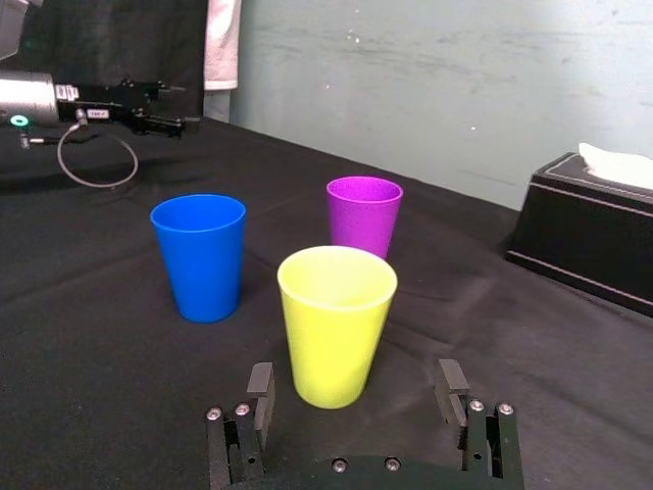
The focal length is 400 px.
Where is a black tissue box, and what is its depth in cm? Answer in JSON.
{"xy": [593, 240], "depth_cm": 35.3}
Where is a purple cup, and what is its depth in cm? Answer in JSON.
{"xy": [363, 213], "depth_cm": 31.7}
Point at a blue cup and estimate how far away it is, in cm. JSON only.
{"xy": [200, 255], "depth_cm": 26.3}
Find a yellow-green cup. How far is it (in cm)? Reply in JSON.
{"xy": [337, 324], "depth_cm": 19.5}
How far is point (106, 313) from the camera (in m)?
0.302
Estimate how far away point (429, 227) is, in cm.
47.6
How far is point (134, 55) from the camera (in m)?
0.865
